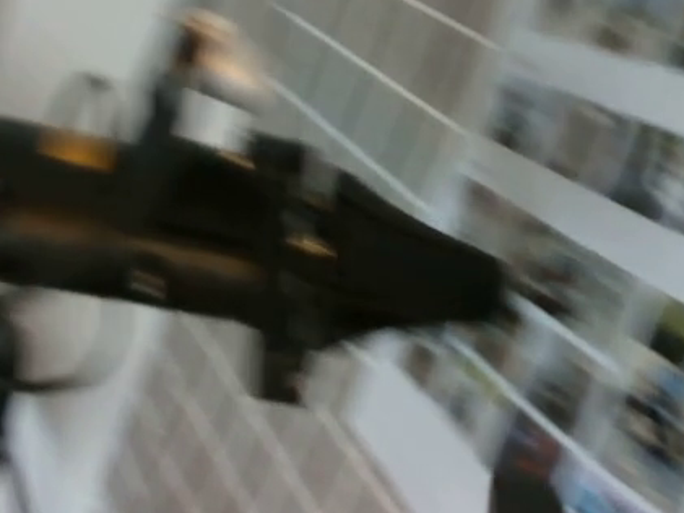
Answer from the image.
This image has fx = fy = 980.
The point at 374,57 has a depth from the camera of 0.50 metres.
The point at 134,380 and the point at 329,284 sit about 0.37 metres from each other.
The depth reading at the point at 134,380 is 0.68 metres.
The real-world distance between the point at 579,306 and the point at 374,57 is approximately 0.20 metres.
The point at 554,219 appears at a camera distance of 0.37 metres.
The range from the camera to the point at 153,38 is 0.79 metres.
